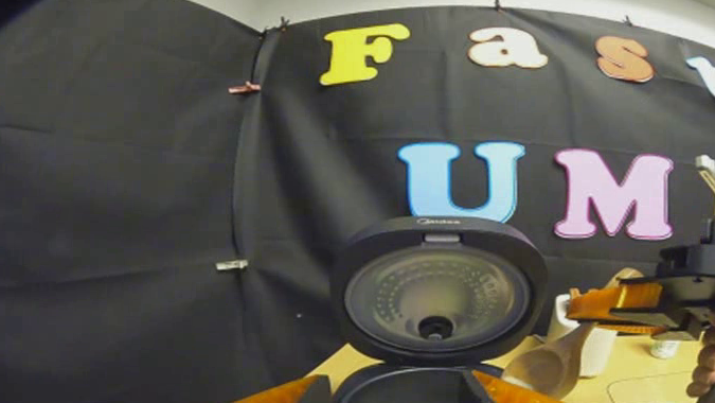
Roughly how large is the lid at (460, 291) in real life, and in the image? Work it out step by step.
Physical size ≈ 23.6 cm
Edge pixels: (332, 288), (540, 294)
Apparent size = √((540 − 332)² + (294 − 288)²) = 208 px
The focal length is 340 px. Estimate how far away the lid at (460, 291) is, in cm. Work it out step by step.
Distance from the camera = focal length × physical size ÷ apparent size = 340 × 23.6 ÷ 208 = 38.6 cm
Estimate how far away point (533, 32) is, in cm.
76.7
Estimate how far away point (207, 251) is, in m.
0.931
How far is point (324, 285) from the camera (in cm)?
104.3
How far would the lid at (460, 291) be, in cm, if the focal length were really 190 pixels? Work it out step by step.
Distance from the camera = focal length × physical size ÷ apparent size = 190 × 23.6 ÷ 208 = 21.6 cm
